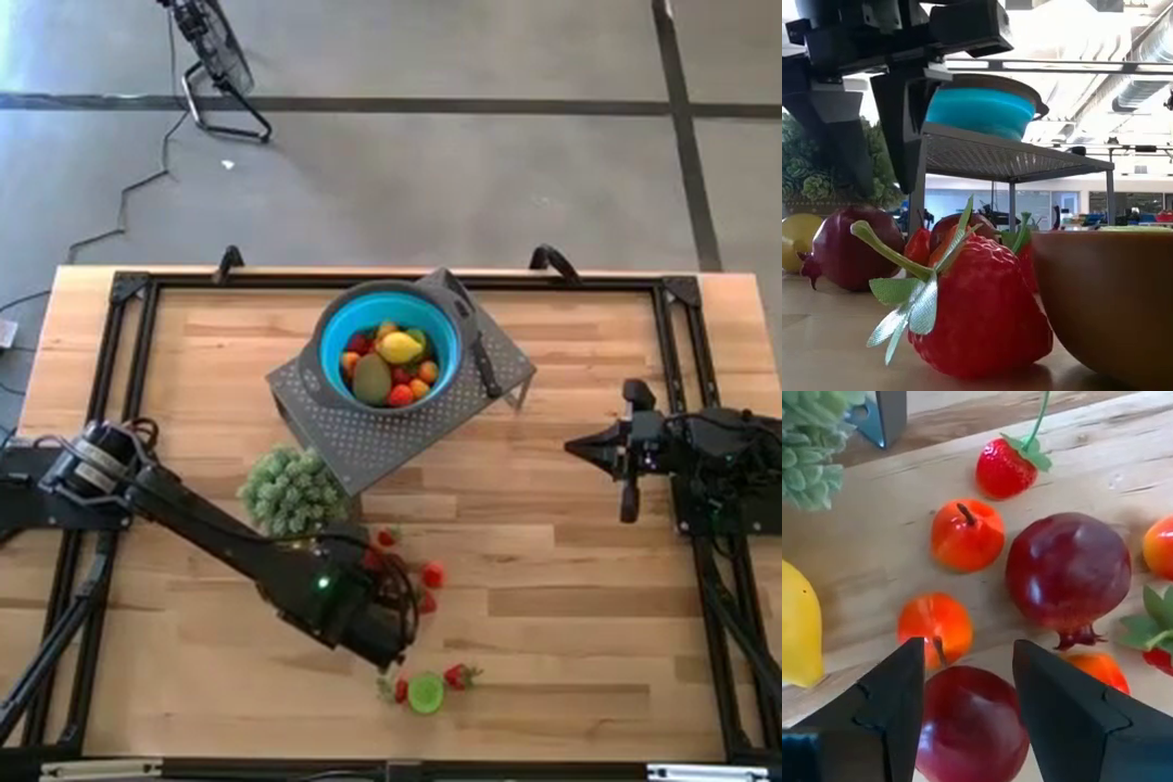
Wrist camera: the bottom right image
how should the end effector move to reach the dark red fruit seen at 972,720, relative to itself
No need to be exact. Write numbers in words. zero centimetres right, three centimetres down and one centimetre forward
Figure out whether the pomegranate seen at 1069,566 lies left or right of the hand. right
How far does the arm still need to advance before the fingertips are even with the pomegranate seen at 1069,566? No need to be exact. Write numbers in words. three centimetres
